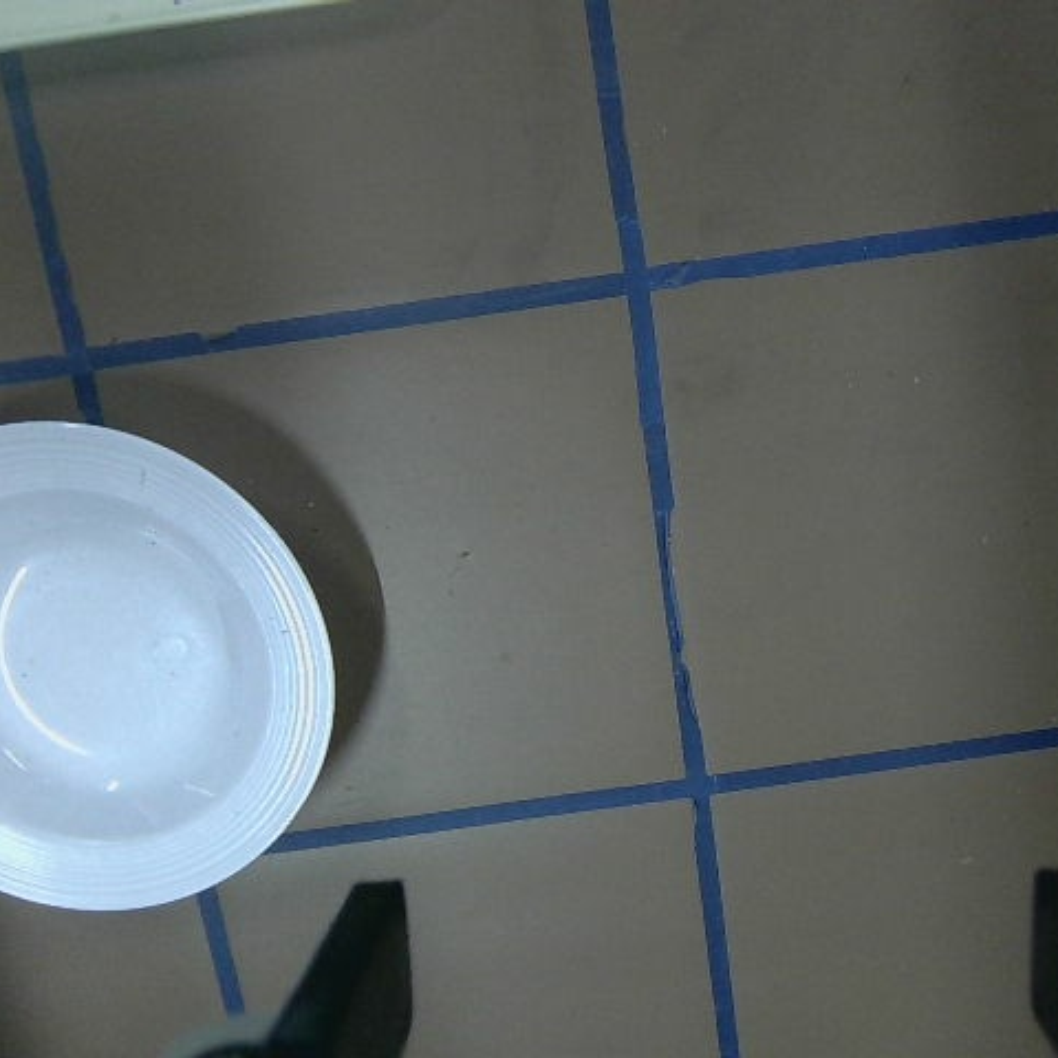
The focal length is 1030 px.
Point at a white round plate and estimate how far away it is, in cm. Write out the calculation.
Pixel: (131, 671)
Edge pixels: (130, 435), (130, 907)
Apparent span = 907 - 435 = 472 px
Physical span ~ 21.5 cm
Depth = focal length * physical span / apparent span = 1030 * 21.5 / 472 = 46.9 cm
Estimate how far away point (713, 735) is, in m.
0.491
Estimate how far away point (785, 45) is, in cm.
42.6
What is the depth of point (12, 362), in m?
0.445
